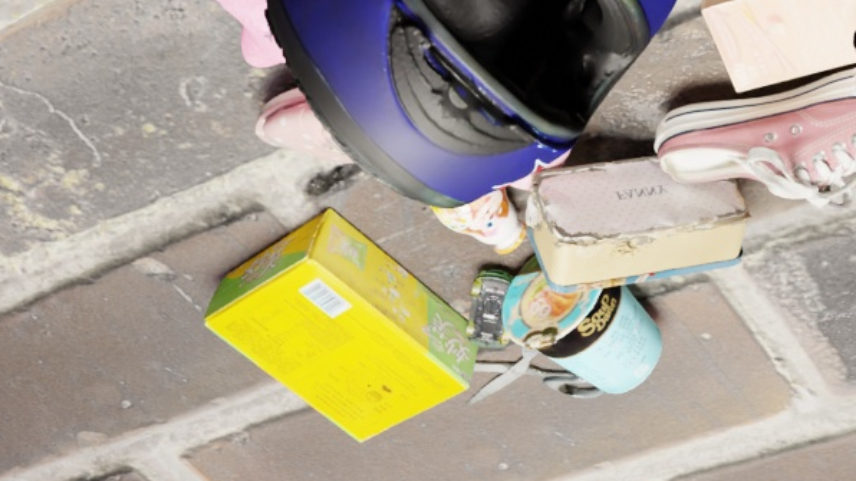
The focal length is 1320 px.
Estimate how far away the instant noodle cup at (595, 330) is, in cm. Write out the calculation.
Edge pixels: (512, 279), (656, 367)
Real size ≈ 15.1 cm
Size in the image = sqrt((656 - 512)^2 + (367 - 279)^2) = 169 px
Distance = focal length * real size / size in the image = 1320 * 15.1 / 169 = 117.9 cm
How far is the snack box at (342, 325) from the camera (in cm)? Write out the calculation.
Edge pixels: (257, 252), (441, 403)
Real size ≈ 22.4 cm
Size in the image = sqrt((441 - 257)^2 + (403 - 252)^2) = 238 px
Distance = focal length * real size / size in the image = 1320 * 22.4 / 238 = 124.2 cm
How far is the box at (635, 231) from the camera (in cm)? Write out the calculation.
Edge pixels: (528, 235), (747, 211)
Real size ≈ 17.8 cm
Size in the image = sqrt((747 - 528)^2 + (235 - 211)^2) = 220 px
Distance = focal length * real size / size in the image = 1320 * 17.8 / 220 = 106.8 cm
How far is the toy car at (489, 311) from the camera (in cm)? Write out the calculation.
Edge pixels: (492, 264), (487, 348)
Real size ≈ 7.8 cm
Size in the image = sqrt((492 - 487)^2 + (348 - 264)^2) = 84 px
Distance = focal length * real size / size in the image = 1320 * 7.8 / 84 = 122.6 cm
